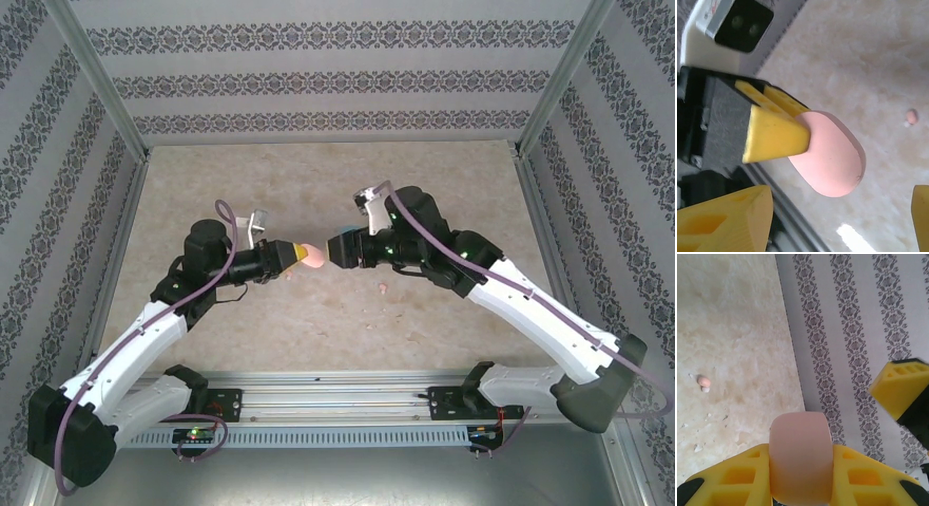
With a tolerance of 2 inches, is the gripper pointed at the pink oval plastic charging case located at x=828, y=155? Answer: Yep.
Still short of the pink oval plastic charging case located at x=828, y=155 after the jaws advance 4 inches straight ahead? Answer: Nope.
